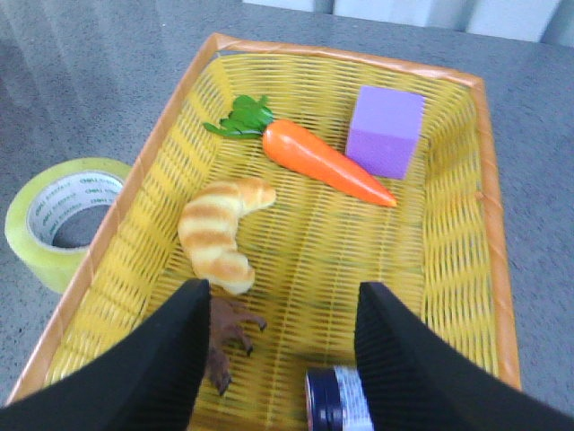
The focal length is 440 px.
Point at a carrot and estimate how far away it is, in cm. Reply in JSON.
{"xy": [290, 144], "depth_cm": 41.4}
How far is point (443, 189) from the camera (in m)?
0.407
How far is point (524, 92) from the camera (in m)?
0.527
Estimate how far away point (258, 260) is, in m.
0.380
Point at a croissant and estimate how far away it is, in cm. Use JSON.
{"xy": [208, 224], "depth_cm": 35.3}
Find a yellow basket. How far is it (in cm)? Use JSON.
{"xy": [435, 249], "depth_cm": 37.9}
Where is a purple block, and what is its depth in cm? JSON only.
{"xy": [387, 116], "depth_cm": 40.0}
